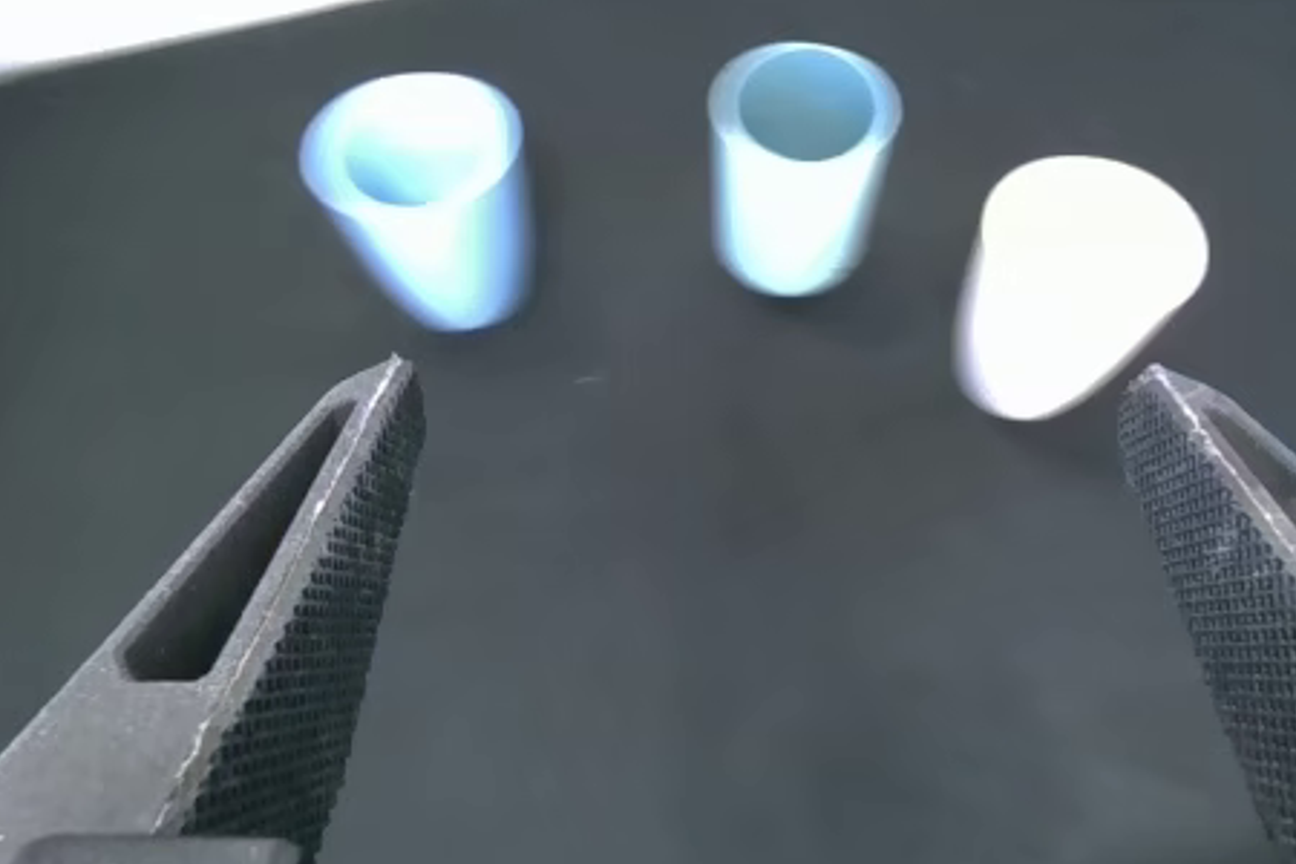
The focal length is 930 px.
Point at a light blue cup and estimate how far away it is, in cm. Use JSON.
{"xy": [410, 151], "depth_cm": 41.8}
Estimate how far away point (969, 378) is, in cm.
42.8
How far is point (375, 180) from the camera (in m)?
0.413
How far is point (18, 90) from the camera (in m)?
0.557
